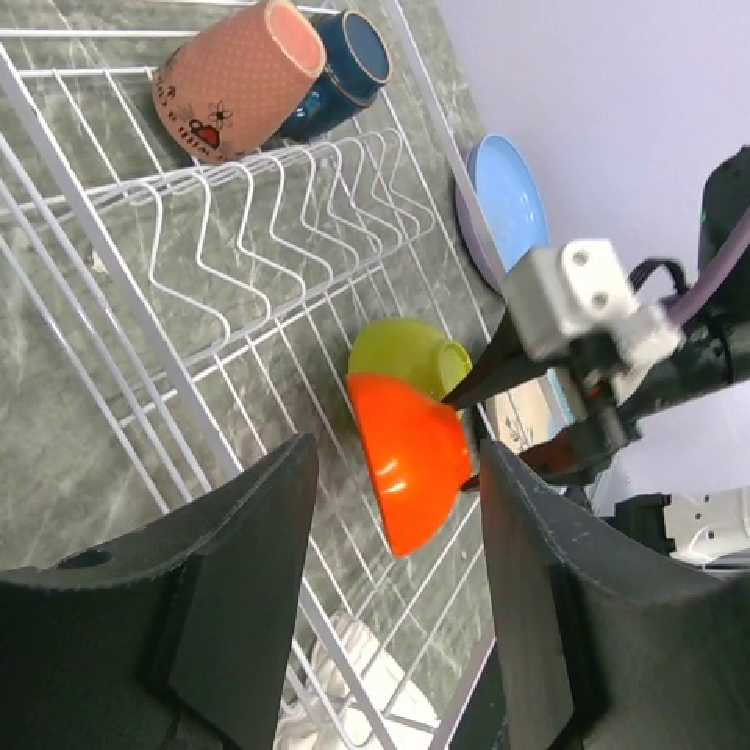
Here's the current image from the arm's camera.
Q1. If the image were rotated 180 degrees, which side would the rack at pixel <236, 219> be on, right or left?
A1. Right

Q2. To centre the rack at pixel <236, 219> in the photo, should the camera be panned left or right?
A2. Left

